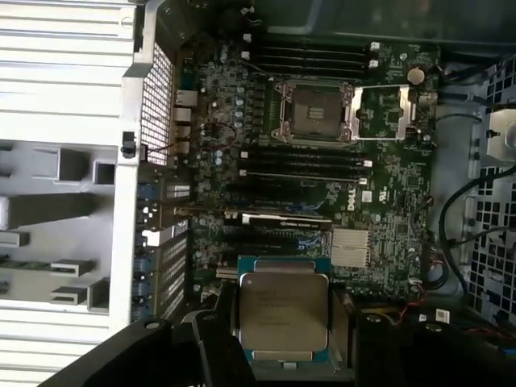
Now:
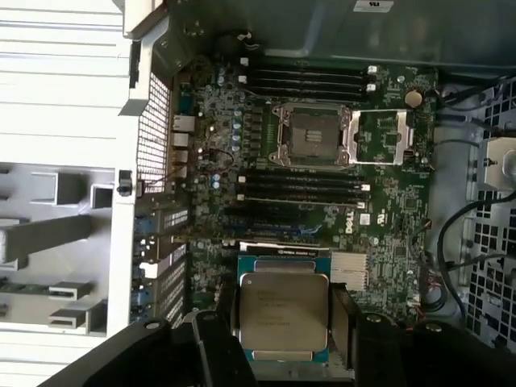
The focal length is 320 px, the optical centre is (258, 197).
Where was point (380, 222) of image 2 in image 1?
[381, 199]
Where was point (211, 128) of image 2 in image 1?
[214, 104]
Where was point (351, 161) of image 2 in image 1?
[353, 138]
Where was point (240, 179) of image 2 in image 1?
[243, 154]
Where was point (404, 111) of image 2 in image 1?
[406, 87]
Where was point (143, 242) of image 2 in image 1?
[145, 210]
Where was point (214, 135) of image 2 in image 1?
[216, 112]
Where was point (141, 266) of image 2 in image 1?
[143, 233]
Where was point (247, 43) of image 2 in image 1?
[250, 18]
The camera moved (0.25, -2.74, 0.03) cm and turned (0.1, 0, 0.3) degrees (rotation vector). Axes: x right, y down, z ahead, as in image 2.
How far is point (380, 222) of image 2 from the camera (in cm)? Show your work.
In image 1: (381, 199)
Lens distortion: small
With the camera's turn undone = (381, 199) rotated by (-0.1, 0, -0.3) degrees = (381, 199)
Shift in y = 199 - 222 = -23 px
Pixels from centre = 199 - 197 = 2 px
Depth = (focal length * move down - pixels from centre * move ahead) / shift = (320 * (-2.74) - 2 * 0.03) / (-23) = (-876.8 - 0.06) / (-23) = -876.86 / (-23) = 38.1 cm
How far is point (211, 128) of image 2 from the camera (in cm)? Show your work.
In image 1: (214, 104)
Lens distortion: small
With the camera's turn undone = (214, 104) rotated by (-0.1, 0, -0.3) degrees = (214, 105)
Shift in y = 105 - 128 = -23 px
Pixels from centre = 105 - 197 = -92 px
Depth = (focal length * move down - pixels from centre * move ahead) / shift = (320 * (-2.74) - (-92) * 0.03) / (-23) = (-876.8 - (-2.76)) / (-23) = -874.04 / (-23) = 38.0 cm
